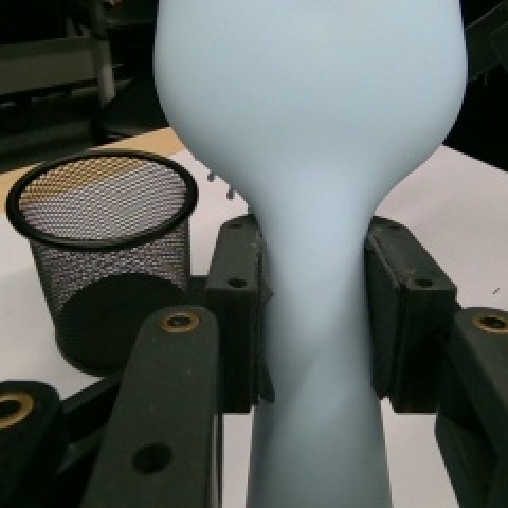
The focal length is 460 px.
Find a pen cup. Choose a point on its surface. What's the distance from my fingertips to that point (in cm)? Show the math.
Where the fingertips would meet: at (320, 262), depth ≈ 11.2 cm
Pen cup: at (100, 206), depth ≈ 26.9 cm
Ahead = object depth - fingertip depth = 26.9 - 11.2 = 15.7 cm
Right of the fingertips ≈ -11.5 cm
Down from the fingertips ≈ -3.0 cm
Total distance = √(ahead² + right² + down²) = √(15.7² + (-11.5)² + (-3.0)²) = 19.7 cm
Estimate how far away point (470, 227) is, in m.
0.41
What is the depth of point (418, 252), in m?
0.09
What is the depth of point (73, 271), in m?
0.21
